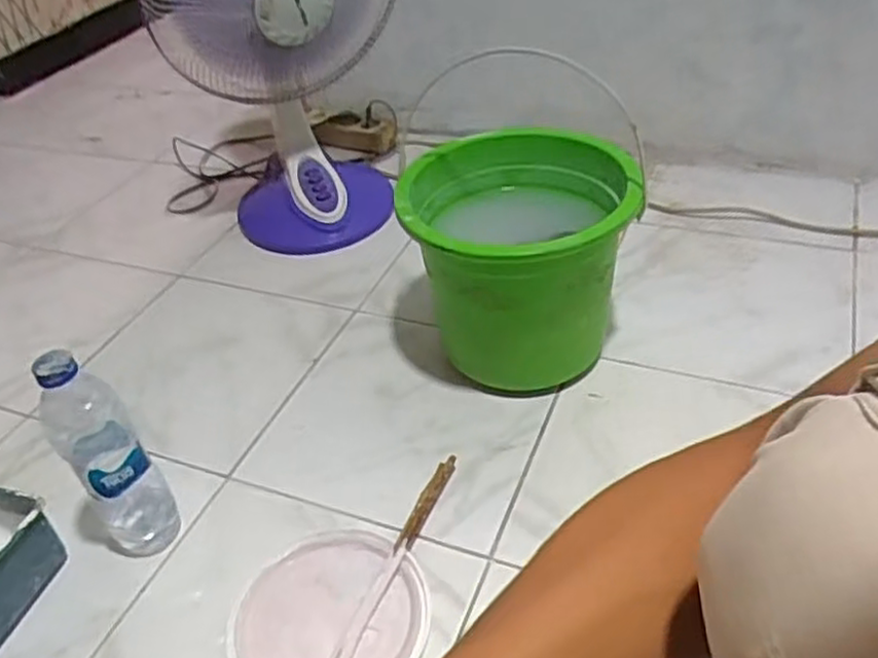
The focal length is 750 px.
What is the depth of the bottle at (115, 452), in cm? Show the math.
Edge pixels: (45, 352), (159, 552)
Real size ≈ 21.0 cm
Size in pixels = √((159 - 45)² + (552 - 352)²) = 230 px
Distance from the camera = focal length · real size / size in pixels = 750 · 21.0 / 230 = 68.5 cm
